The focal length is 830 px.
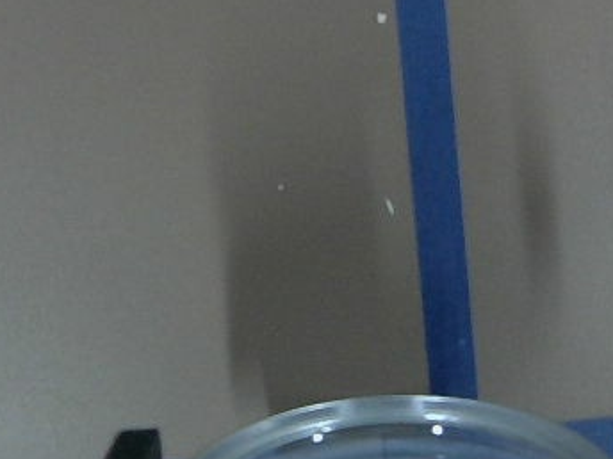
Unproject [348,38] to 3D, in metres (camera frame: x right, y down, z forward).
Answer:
(0.008, -0.039, 0.165)

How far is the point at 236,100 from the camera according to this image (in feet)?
0.55

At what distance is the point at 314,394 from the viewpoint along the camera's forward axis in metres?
0.18

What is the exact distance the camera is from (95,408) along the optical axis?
178 mm

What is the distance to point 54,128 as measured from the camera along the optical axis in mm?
167

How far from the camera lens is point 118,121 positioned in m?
0.17

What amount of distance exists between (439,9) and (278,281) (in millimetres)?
65

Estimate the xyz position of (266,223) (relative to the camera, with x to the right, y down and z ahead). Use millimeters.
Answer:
(-8, -1, 172)

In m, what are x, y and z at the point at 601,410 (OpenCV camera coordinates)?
(0.063, 0.039, 0.181)

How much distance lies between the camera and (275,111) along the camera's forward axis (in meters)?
0.17

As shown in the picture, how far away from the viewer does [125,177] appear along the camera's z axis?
0.17 metres

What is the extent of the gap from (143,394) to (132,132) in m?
0.06

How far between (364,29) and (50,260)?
8.0 cm

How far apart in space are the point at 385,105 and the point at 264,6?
0.03 m

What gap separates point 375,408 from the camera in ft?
0.57

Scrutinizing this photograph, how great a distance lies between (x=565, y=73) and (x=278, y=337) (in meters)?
0.08

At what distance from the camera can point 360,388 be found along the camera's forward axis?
0.18 meters

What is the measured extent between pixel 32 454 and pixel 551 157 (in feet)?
0.41
